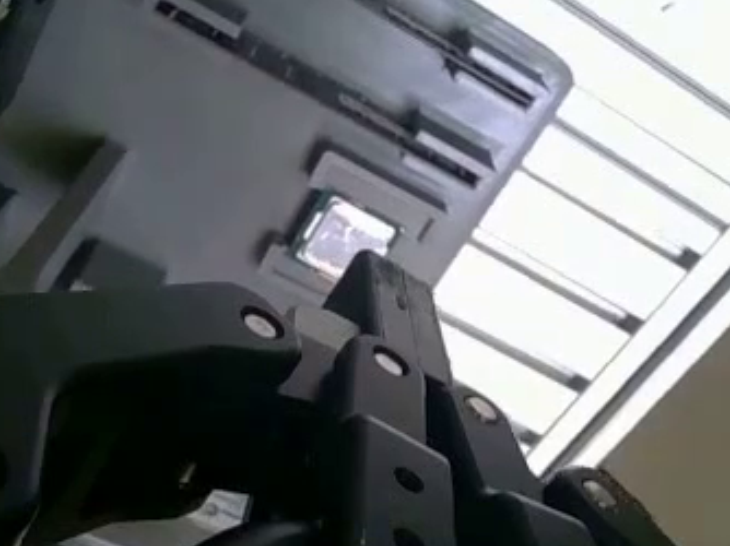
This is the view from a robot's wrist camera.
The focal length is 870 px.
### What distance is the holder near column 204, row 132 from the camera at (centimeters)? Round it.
About 35 centimeters.

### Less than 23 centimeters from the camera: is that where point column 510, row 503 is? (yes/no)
yes

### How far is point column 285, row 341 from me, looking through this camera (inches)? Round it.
Depth: 4 inches.

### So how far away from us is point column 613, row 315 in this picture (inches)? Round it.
Close to 16 inches.

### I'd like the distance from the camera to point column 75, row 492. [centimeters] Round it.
Somewhere near 9 centimeters.

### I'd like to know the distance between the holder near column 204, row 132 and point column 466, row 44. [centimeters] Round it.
Roughly 11 centimeters.

